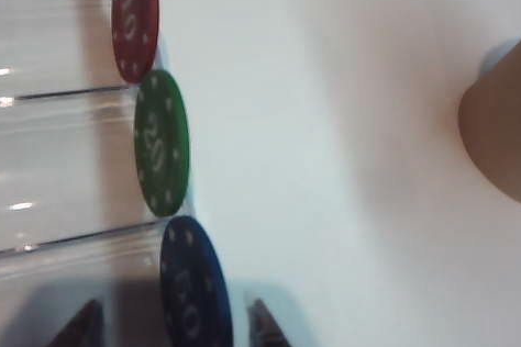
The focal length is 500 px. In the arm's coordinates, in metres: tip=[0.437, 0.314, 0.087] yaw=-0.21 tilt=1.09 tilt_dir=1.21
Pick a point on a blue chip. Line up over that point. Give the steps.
Blue chip: at (194, 293)
Going straight down, the gripper lands at: (151, 318)
Offset right in the picture ≈ 0.006 m
Offset up in the picture ≈ 0.002 m
Picture right, in the arm's axes = (cos(yaw), sin(yaw)) = (cos(-0.21), sin(-0.21)) = (0.978, -0.208)
Picture up, in the arm's axes = (-sin(yaw), cos(yaw)) = (0.208, 0.978)
Move = offset right × picture right + offset up × picture up = 0.006 × (0.978, -0.208) + 0.002 × (0.208, 0.978) = (0.006, 0.001) m
Target = tip + move = (0.437, 0.314) + (0.006, 0.001) = (0.443, 0.315) m
Length of the move = √(0.006² + 0.001²) = 0.006 m
Already lined up (within 0.02 m)? 0.006 < 0.02, so yes
